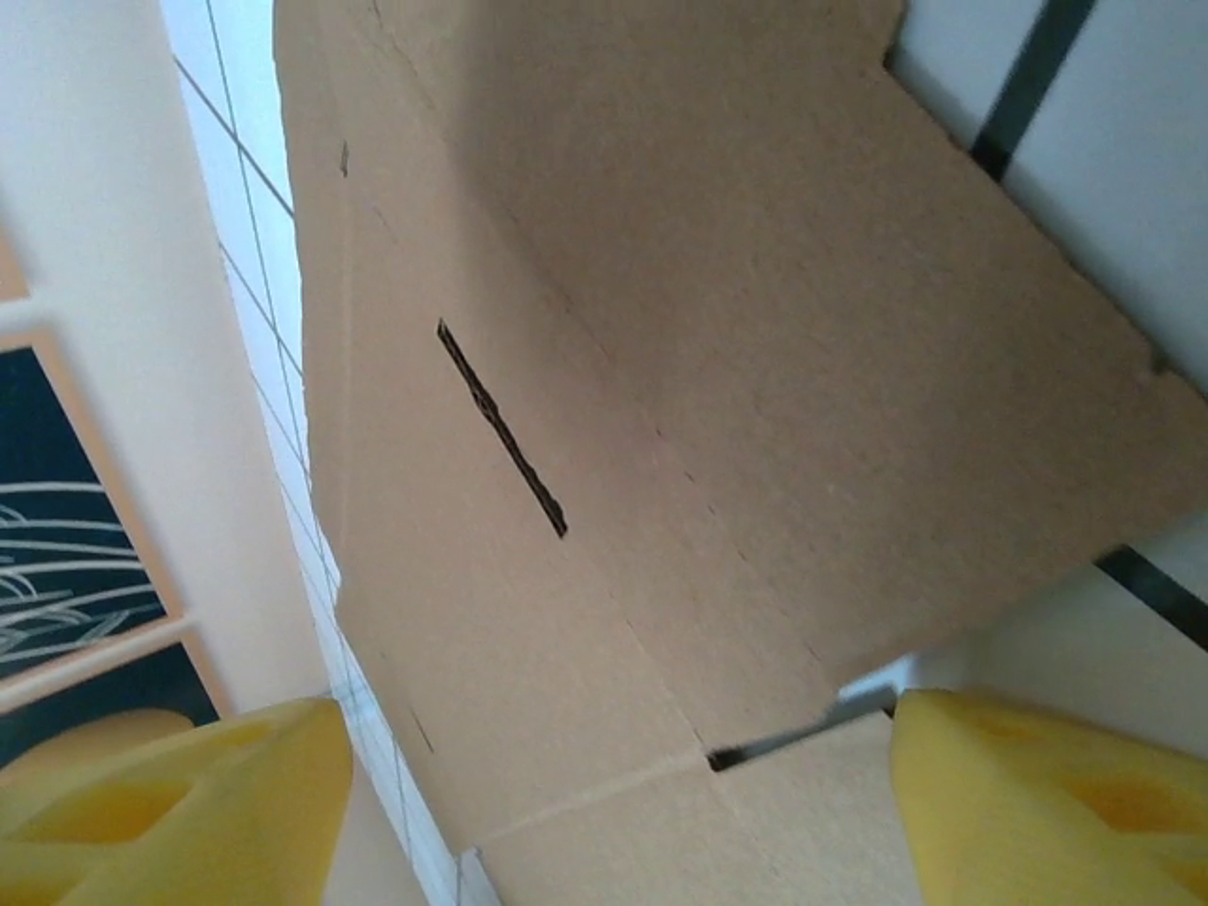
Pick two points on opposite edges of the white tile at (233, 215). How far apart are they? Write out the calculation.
Physical span ≈ 9.4 cm
Endpoints: (204, 101), (253, 294)
Span in pixels = √((253 − 204)² + (294 − 101)²) = 199 px
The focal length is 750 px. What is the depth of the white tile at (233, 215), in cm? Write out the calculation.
Distance = focal length × physical span / span in pixels = 750 × 9.4 / 199 = 35.4 cm
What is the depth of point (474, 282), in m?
0.162
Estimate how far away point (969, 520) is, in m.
0.080
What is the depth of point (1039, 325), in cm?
6.7
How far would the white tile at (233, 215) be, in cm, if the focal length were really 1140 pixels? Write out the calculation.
Distance = focal length × physical span / span in pixels = 1140 × 9.4 / 199 = 53.8 cm
